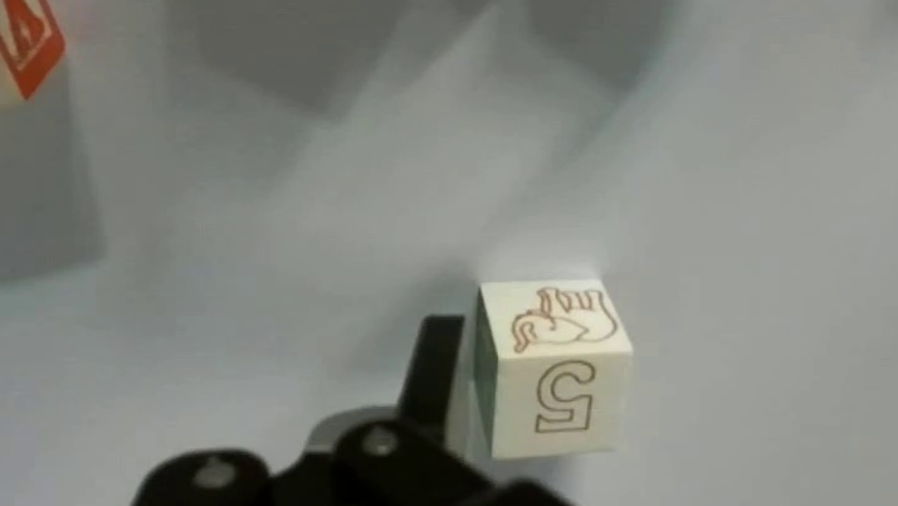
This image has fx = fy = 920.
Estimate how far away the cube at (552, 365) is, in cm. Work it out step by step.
Physical size ≈ 4.0 cm
Edges: (550, 281), (555, 454)
Size in the image = √((555 − 550)² + (454 − 281)²) = 173 px
Depth = focal length × physical size / size in the image = 920 × 4.0 / 173 = 21.3 cm
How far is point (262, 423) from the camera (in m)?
0.23
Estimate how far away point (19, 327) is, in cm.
20.6
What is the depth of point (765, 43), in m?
0.20
